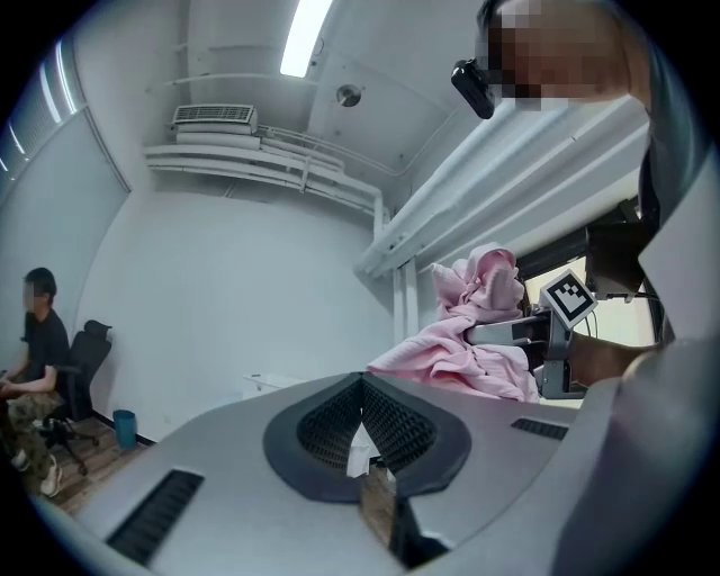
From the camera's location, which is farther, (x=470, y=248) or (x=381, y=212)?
(x=381, y=212)

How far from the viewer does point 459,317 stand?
216mm

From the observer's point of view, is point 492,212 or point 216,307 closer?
point 492,212

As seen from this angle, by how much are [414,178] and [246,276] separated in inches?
77.03

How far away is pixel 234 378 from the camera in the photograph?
3.457ft

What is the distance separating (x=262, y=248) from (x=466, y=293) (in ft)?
5.419

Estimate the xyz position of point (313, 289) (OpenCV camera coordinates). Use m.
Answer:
(-0.445, -0.002, 1.526)

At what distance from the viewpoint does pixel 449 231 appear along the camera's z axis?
1.170 m

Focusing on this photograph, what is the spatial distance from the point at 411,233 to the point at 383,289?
805 millimetres

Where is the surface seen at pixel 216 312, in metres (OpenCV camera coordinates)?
(-1.177, 0.181, 1.126)

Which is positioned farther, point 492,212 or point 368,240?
point 368,240

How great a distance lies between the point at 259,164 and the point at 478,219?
2.007 metres

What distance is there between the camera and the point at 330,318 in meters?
1.517

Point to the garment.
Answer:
[442,353]

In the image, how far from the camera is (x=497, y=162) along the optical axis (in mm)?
587

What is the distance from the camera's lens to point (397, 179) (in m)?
1.797

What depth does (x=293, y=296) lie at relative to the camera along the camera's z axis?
1.430 meters

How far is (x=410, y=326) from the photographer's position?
131.9cm
